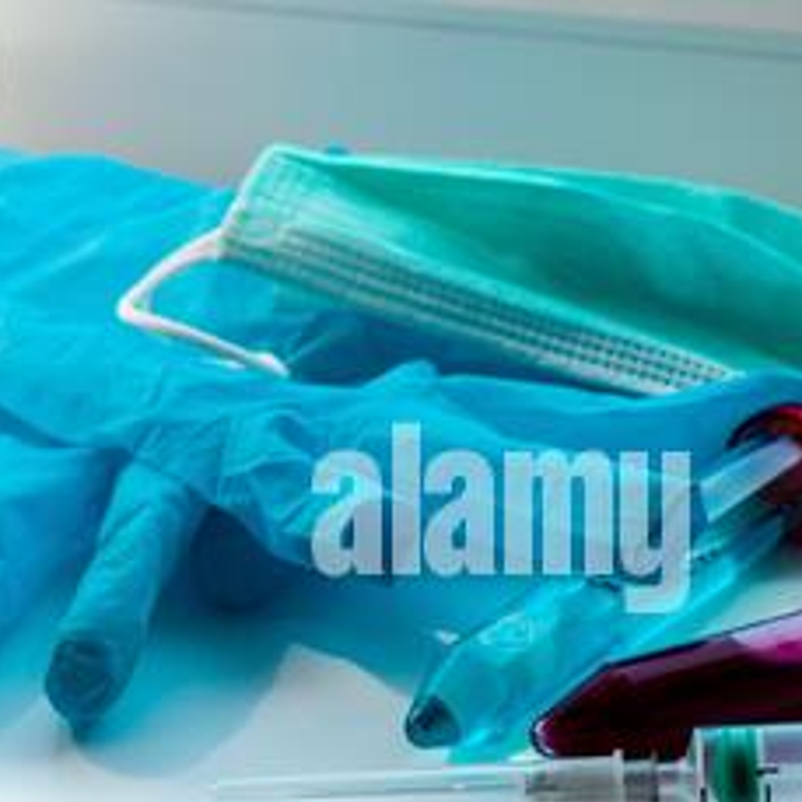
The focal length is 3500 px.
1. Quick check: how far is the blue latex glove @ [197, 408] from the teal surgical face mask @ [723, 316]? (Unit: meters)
0.097
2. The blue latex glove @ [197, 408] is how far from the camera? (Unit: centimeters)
50.2
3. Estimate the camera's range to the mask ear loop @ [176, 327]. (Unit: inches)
20.8
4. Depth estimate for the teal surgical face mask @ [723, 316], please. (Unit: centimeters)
55.5
